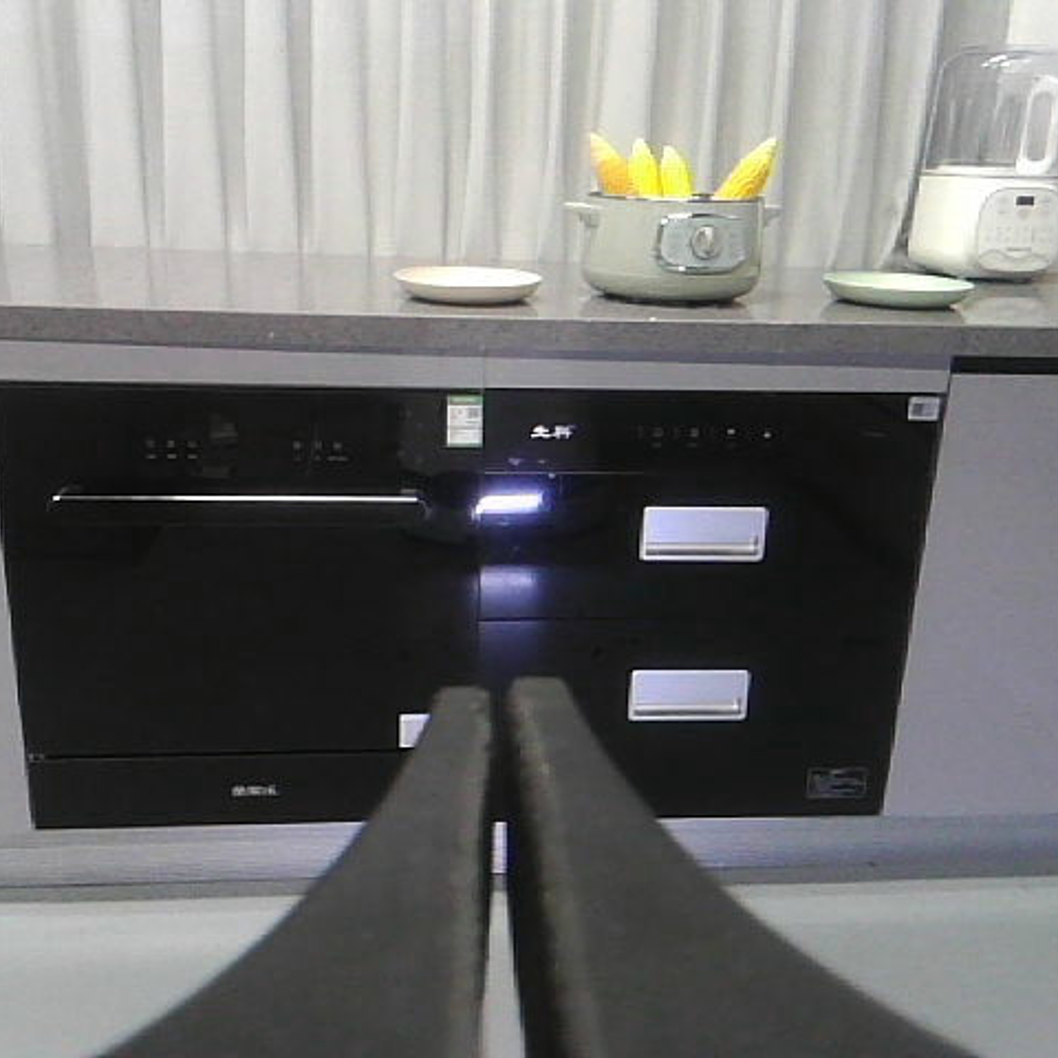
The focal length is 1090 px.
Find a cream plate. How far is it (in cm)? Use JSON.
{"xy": [470, 283], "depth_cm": 148.9}
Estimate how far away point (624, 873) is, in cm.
7.9
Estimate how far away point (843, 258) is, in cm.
194.0
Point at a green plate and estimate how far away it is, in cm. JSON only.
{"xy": [898, 287], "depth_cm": 153.6}
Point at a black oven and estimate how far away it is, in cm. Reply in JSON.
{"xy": [234, 596], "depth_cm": 137.0}
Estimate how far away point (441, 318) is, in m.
1.293
